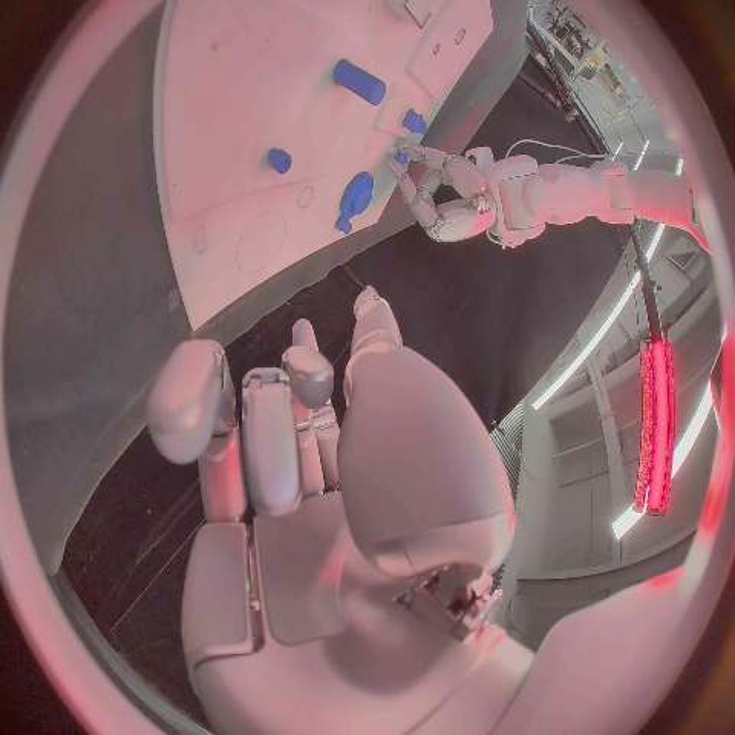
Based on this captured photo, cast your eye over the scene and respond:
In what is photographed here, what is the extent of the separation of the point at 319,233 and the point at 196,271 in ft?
0.596

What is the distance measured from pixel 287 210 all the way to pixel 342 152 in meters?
0.081

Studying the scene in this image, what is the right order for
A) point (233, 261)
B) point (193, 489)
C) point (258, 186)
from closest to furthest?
point (258, 186) → point (233, 261) → point (193, 489)

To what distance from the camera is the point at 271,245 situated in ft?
0.677

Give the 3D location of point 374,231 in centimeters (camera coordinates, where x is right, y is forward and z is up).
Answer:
(3.3, 45.6, 25.9)

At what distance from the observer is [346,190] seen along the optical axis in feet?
0.788

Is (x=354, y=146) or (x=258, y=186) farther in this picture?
(x=354, y=146)

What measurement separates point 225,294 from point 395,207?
0.423 meters

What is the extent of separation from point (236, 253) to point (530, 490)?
2.311 metres

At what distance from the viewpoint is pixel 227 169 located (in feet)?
0.322

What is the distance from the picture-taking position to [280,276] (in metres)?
0.273

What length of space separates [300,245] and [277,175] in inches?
4.64

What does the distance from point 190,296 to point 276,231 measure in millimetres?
105

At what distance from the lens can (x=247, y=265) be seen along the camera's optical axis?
0.635 ft

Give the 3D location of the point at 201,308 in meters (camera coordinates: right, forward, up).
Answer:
(-0.162, 0.169, 0.047)

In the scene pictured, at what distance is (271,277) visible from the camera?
0.840ft

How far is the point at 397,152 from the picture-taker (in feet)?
0.797

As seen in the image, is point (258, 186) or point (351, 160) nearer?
point (258, 186)

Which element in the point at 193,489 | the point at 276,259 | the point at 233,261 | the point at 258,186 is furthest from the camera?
the point at 193,489

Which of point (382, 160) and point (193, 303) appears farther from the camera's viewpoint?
point (382, 160)

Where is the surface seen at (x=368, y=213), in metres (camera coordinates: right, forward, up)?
(0.015, 0.355, 0.235)

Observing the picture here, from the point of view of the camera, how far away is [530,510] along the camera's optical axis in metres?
1.276

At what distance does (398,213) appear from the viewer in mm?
496
